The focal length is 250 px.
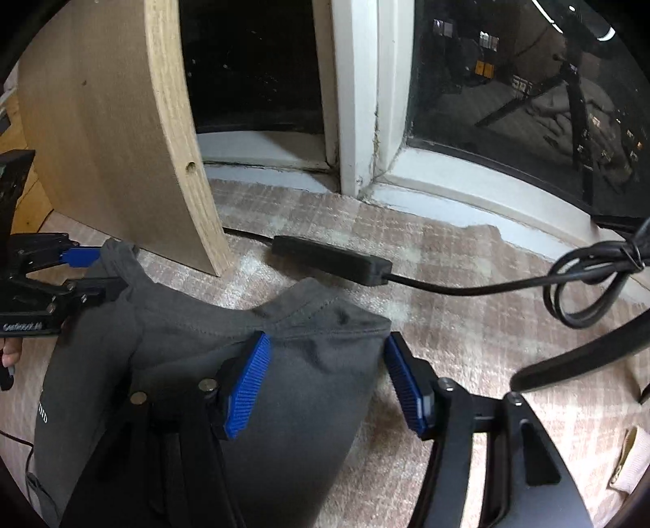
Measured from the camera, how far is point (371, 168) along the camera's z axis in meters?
0.202

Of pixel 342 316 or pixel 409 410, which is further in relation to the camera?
pixel 342 316

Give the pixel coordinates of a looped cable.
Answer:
[588, 284]

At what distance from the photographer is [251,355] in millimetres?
98

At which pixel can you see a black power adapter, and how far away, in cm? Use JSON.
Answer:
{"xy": [331, 260], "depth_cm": 14.1}

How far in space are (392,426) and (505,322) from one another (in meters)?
0.100

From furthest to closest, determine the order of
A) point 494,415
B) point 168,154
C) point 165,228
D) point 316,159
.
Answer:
point 316,159 > point 165,228 > point 168,154 > point 494,415

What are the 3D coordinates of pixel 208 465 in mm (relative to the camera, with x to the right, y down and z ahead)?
(-29, 48, 44)

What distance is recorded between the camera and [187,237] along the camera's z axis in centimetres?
14.7

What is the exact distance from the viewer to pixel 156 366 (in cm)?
11.5

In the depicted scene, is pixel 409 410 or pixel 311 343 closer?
pixel 409 410

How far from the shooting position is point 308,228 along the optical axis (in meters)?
0.187

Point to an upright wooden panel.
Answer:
(101,142)

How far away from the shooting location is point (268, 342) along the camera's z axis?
12.6 cm

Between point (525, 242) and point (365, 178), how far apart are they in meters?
0.154

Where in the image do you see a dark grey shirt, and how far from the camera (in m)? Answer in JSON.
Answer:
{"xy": [170, 345], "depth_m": 0.127}

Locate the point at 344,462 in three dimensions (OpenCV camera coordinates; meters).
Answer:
(0.010, 0.098, 0.103)

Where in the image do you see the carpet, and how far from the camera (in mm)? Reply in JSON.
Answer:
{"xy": [466, 325], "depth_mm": 137}

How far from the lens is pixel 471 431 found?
0.053 meters

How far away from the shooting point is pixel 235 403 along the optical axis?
0.072 meters

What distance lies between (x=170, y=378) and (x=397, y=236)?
0.574ft

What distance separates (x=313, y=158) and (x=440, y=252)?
0.134 meters
